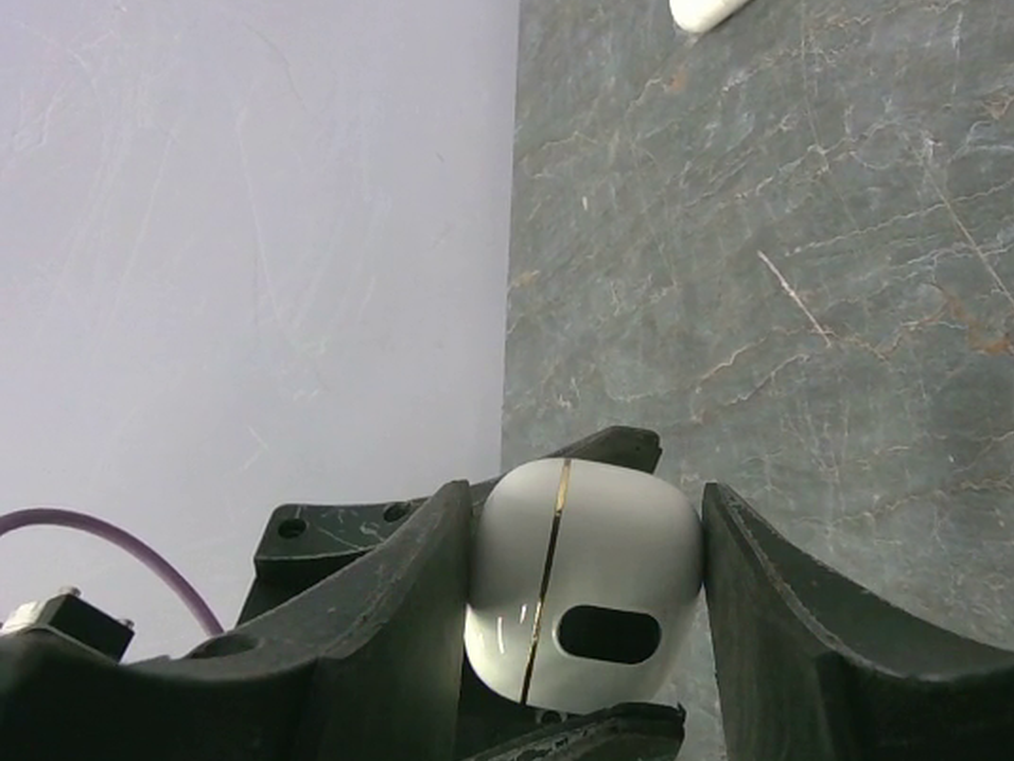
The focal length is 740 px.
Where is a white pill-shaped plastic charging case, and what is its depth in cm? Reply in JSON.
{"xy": [606, 546], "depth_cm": 13.5}
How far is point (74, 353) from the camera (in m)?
0.589
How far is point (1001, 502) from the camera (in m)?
0.258
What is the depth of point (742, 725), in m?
0.103
